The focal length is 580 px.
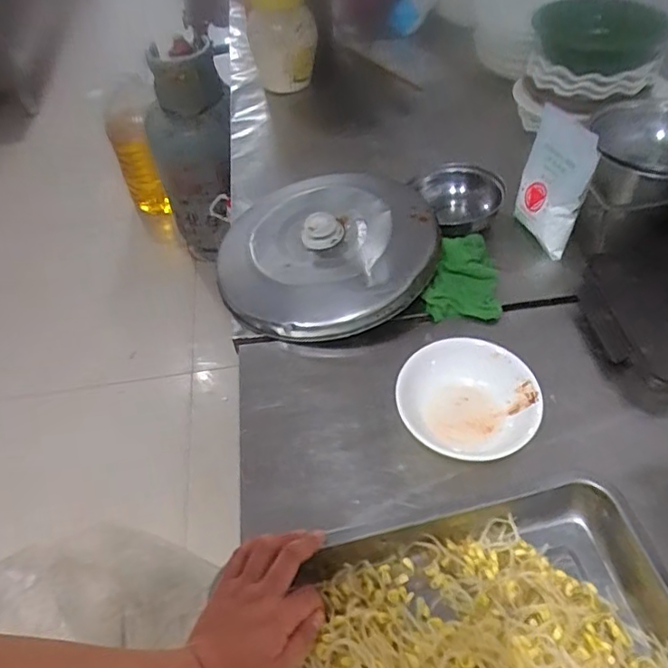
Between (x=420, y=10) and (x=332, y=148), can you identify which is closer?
(x=332, y=148)

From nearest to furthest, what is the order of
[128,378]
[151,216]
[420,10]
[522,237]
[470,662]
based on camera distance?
1. [470,662]
2. [522,237]
3. [420,10]
4. [128,378]
5. [151,216]

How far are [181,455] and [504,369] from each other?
1.421 meters

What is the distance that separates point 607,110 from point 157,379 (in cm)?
149.7

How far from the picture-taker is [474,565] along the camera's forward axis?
544mm

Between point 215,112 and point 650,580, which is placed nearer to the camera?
point 650,580

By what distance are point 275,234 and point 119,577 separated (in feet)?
3.357

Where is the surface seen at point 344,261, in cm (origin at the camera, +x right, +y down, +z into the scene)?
(1.4, -10.0, 79.3)

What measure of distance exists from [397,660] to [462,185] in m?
0.713

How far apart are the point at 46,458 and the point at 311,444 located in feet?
5.373

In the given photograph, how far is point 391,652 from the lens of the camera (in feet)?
1.597

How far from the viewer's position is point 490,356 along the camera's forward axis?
25.92 inches

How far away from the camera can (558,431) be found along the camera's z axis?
0.636m

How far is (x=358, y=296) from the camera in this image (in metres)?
0.755

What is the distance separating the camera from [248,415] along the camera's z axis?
683 millimetres

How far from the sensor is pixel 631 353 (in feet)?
2.351

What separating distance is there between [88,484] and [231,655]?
1.677 metres

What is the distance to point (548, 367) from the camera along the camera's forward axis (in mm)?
733

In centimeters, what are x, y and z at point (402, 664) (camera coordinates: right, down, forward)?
(5.7, 27.5, 48.1)

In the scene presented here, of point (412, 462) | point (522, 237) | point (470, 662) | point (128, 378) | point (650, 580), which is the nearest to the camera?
point (470, 662)

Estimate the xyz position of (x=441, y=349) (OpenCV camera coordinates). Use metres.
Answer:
(0.123, 0.018, 0.663)

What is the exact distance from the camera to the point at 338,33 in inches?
70.16

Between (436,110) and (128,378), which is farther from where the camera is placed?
(128,378)
